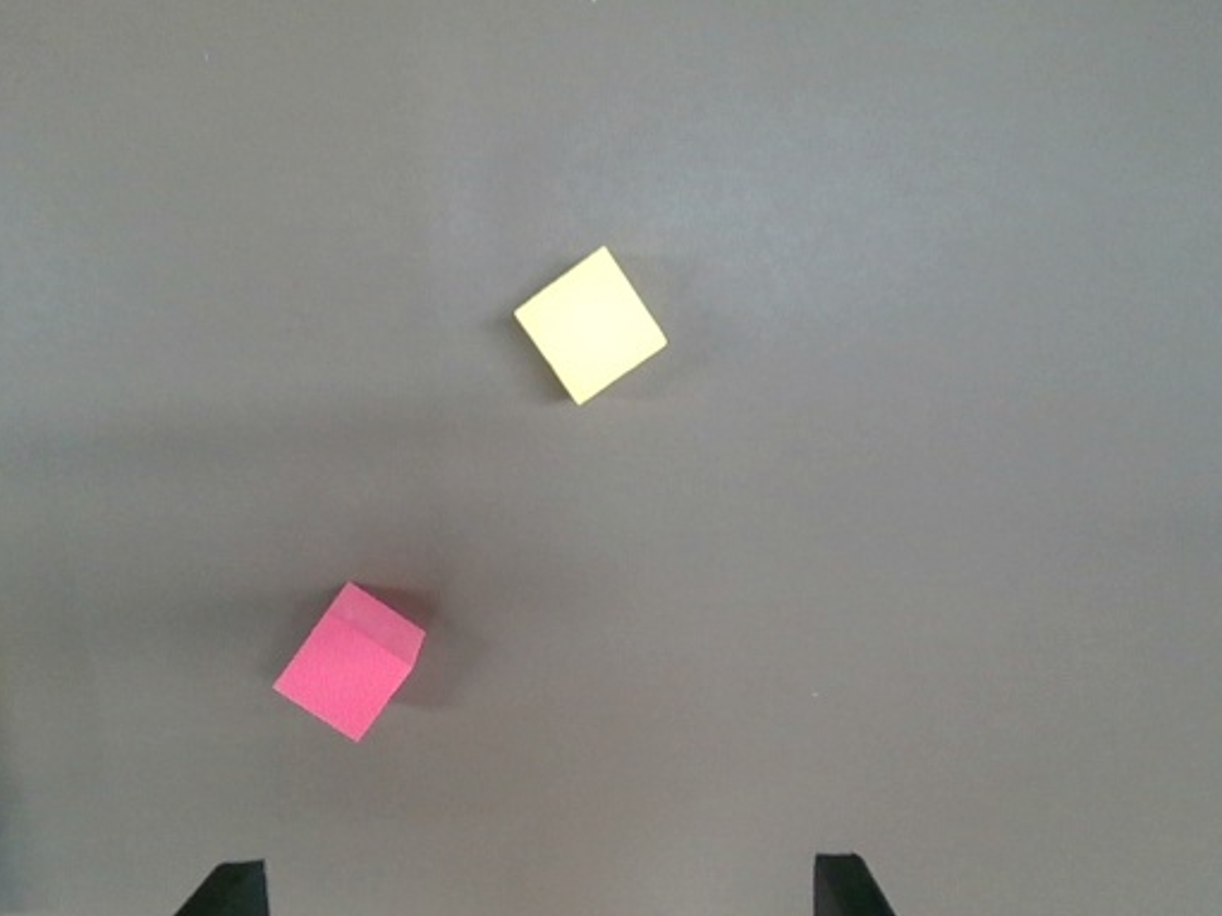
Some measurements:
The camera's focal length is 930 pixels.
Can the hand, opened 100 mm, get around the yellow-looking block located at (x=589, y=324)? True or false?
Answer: true
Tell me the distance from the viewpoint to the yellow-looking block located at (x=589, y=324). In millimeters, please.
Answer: Relative to the camera, the yellow-looking block located at (x=589, y=324) sits at a depth of 505 mm.
